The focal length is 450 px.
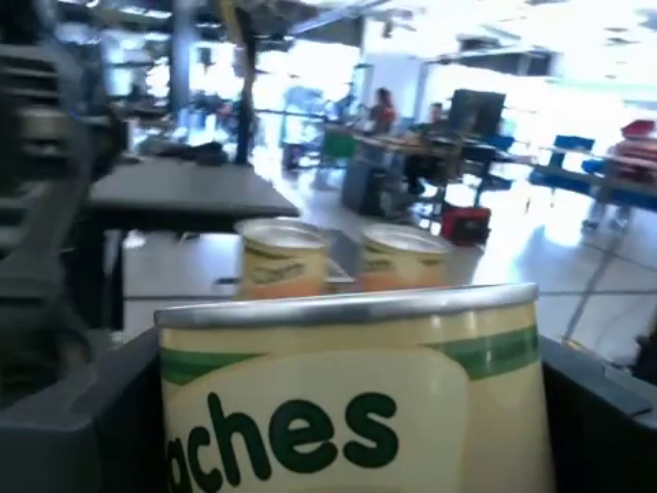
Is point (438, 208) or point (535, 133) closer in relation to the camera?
point (438, 208)

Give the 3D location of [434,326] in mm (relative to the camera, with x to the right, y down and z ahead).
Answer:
(13, 10, 58)

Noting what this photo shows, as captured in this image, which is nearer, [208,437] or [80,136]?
[208,437]

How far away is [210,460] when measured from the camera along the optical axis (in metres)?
0.06

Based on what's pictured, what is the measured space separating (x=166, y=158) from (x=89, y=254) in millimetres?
469

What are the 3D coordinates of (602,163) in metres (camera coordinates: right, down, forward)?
(2.560, -0.774, 4.338)

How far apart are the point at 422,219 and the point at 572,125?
182.9cm

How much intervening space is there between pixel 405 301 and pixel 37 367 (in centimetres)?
41.8

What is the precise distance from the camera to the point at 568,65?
461.2 cm

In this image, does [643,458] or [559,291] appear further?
[559,291]

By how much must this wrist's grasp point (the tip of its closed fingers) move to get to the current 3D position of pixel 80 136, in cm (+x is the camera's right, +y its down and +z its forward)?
(-11.5, -6.9, 8.4)

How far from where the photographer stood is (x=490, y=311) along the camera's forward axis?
0.06 m

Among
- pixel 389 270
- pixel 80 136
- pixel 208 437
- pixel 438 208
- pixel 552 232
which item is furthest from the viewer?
pixel 552 232

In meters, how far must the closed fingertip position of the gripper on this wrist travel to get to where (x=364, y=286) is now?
0.23

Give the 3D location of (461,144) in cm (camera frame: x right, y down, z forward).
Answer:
(122.7, -94.3, 422.3)

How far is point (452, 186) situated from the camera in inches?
174.19

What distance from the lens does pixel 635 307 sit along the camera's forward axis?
117.29 inches

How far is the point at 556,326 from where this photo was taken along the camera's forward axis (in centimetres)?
259.8

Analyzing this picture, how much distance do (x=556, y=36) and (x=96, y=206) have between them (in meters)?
5.09

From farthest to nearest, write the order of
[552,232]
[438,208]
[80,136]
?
[552,232] → [438,208] → [80,136]

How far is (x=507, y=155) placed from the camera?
4.38 m

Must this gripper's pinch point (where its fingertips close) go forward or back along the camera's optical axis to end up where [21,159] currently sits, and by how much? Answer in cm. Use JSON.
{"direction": "forward", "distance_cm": 6.6}

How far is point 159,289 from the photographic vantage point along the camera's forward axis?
94.54 inches

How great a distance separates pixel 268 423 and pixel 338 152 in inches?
196.87

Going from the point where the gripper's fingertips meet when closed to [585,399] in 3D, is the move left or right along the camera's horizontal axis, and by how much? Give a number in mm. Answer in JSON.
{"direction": "right", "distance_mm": 36}

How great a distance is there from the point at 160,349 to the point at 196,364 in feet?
0.04

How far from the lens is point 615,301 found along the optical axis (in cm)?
301.7
